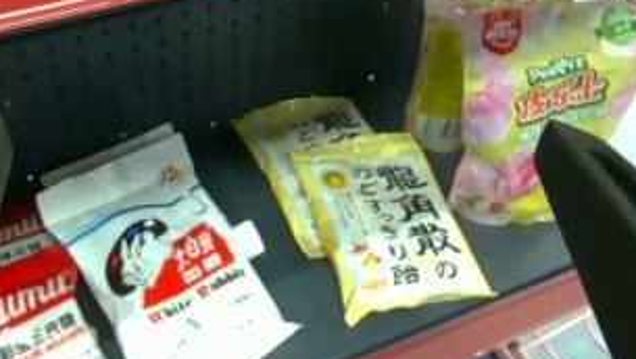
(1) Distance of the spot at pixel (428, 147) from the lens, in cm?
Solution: 70.3 cm
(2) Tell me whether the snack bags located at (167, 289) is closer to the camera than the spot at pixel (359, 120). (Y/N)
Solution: Y
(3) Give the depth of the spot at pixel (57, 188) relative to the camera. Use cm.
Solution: 55.0 cm
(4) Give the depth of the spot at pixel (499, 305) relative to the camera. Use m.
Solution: 0.608 m
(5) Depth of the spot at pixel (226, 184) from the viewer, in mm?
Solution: 657 mm
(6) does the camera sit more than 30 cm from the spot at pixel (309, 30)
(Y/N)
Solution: Y
